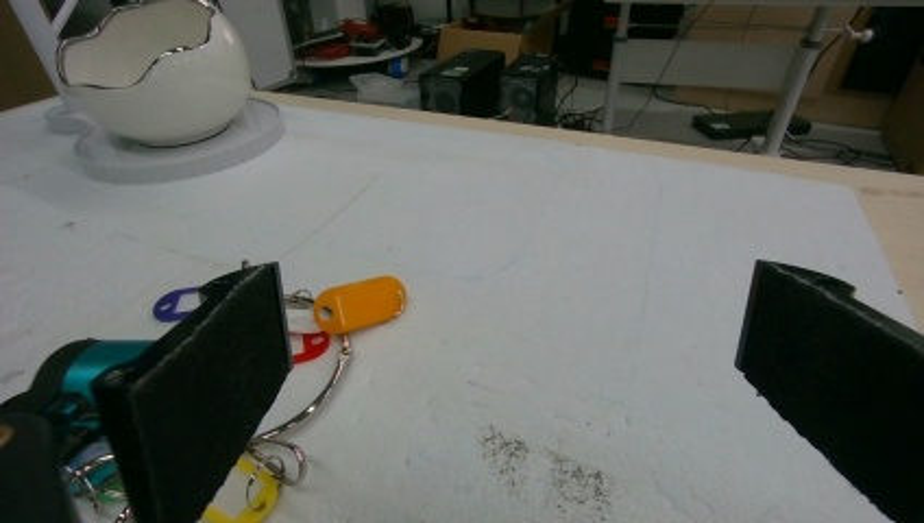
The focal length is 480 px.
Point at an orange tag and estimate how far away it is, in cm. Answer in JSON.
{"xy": [354, 306], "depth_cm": 22.2}
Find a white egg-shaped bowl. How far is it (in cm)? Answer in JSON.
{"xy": [155, 70], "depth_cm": 33.2}
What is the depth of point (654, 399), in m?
0.20
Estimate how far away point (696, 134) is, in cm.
198.7
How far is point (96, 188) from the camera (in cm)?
36.1
